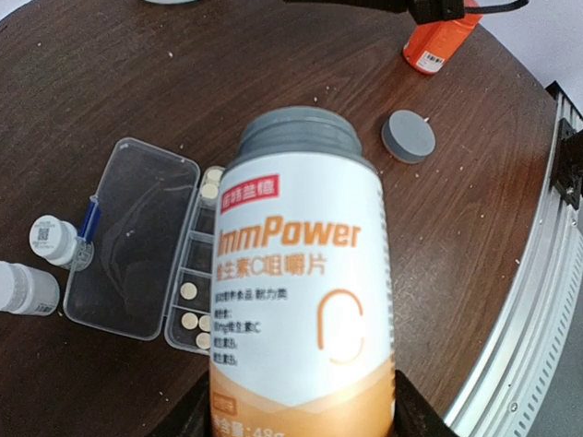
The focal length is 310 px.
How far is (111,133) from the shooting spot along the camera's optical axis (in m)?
0.23

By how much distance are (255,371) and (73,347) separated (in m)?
0.20

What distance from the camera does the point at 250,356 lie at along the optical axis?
6.1 centimetres

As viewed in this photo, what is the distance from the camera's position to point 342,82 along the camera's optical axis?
29.4cm

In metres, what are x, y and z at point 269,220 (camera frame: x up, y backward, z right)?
(-0.001, -0.071, -0.005)

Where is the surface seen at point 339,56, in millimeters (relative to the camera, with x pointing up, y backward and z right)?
(178, -308, 52)

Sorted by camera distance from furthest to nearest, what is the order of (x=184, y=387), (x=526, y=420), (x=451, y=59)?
1. (x=451, y=59)
2. (x=526, y=420)
3. (x=184, y=387)

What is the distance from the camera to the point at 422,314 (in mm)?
233

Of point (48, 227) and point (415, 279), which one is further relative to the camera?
point (415, 279)

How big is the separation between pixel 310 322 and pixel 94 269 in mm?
197

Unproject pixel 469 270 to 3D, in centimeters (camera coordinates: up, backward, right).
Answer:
(-4.8, -25.6, 16.7)

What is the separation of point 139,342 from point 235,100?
0.21m

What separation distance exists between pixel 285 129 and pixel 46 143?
0.25 m

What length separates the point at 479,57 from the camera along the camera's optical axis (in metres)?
0.39

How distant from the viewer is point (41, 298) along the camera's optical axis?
15.4 cm

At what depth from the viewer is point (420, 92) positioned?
31.7 cm

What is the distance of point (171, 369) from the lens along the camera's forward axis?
0.18 m

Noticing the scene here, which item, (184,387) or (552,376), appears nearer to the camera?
(184,387)

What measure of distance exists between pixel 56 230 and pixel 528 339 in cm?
42.2

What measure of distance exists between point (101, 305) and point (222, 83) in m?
0.21

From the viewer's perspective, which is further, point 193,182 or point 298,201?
point 193,182

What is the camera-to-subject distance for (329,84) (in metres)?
0.29

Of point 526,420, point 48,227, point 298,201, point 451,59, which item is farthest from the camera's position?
point 451,59
